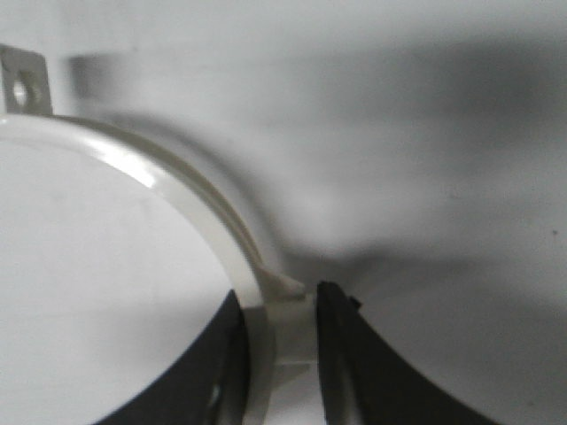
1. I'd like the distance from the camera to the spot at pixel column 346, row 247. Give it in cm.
About 13.1 centimetres
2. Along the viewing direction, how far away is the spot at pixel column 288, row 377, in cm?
About 12.3 centimetres
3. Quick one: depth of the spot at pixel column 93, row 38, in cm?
About 12.4 centimetres
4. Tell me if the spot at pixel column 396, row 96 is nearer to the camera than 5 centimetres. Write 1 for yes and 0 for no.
0
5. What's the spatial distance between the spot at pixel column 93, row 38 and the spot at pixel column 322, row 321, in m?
About 0.100 metres
